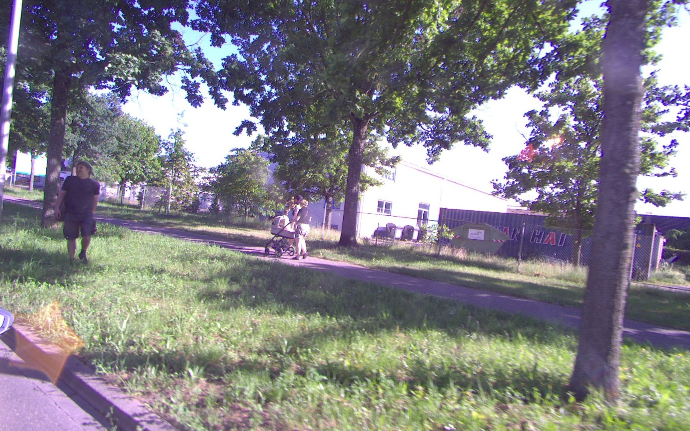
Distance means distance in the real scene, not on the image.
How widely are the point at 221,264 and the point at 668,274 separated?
82.3 feet

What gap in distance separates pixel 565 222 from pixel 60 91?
57.4ft

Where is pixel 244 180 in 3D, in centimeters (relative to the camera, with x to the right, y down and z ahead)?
(-644, -272, 2251)

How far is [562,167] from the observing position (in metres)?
11.8

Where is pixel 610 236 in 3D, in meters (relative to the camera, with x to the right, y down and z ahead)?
(2.20, 0.09, 2.95)

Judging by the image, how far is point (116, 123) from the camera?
26.9m

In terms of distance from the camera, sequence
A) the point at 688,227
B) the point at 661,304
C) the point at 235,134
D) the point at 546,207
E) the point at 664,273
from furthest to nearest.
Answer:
the point at 688,227, the point at 664,273, the point at 235,134, the point at 546,207, the point at 661,304

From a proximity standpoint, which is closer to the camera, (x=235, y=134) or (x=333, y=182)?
(x=235, y=134)

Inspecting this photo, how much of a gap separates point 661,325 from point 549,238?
16.0 m

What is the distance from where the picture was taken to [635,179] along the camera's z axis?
2919 mm

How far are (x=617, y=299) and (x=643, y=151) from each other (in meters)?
1.24

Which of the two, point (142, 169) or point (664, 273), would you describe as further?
point (142, 169)

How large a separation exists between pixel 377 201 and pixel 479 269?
56.4 feet

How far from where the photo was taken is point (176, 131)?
19229 mm

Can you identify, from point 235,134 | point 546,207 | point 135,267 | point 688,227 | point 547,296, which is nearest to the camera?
point 135,267

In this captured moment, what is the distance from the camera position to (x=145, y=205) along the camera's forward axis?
26373 millimetres

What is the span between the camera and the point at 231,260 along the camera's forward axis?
318 inches

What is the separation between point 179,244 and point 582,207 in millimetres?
14293

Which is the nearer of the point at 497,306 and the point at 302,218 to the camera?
the point at 497,306

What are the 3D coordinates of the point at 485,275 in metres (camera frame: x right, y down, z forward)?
(4.10, 1.44, 10.47)

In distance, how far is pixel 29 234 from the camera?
8.37 meters

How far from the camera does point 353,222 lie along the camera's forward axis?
43.5 feet

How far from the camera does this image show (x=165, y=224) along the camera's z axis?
16511 millimetres
